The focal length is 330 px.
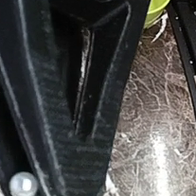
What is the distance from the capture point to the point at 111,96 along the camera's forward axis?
93 millimetres

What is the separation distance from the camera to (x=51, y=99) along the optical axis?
0.07 metres

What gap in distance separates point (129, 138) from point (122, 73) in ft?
0.74

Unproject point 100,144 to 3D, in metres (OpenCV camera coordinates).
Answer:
(0.001, 0.012, 0.086)

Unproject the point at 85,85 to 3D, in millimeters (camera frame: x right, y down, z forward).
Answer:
(-4, -4, 96)

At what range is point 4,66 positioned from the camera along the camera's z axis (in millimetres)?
74

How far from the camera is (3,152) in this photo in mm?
82

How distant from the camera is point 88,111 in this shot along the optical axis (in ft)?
0.29

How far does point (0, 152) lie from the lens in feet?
0.27

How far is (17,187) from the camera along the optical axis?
0.260 ft

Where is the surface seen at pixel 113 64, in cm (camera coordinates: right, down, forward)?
(0.4, -1.0, 9.5)

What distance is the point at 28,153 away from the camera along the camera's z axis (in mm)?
76

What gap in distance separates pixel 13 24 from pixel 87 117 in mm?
32

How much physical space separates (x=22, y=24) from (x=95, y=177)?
4.2 centimetres

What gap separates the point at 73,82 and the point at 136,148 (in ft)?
0.74

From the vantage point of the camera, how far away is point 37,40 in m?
0.07

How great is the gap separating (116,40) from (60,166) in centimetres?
4.4
